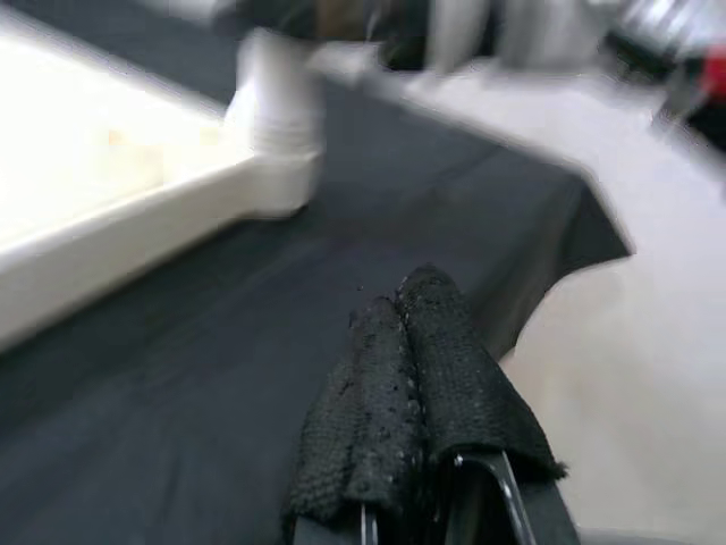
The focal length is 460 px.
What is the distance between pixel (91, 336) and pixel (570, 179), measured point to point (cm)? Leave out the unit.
42.9
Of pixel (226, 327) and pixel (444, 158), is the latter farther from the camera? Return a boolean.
true
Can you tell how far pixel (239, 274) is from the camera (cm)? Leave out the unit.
24.6
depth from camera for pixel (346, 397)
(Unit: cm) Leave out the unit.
6.4
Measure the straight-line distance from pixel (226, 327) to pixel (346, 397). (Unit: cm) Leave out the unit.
16.5
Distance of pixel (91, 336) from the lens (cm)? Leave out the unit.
19.6
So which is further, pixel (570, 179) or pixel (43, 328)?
pixel (570, 179)
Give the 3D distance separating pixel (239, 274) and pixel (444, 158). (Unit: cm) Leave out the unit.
25.5
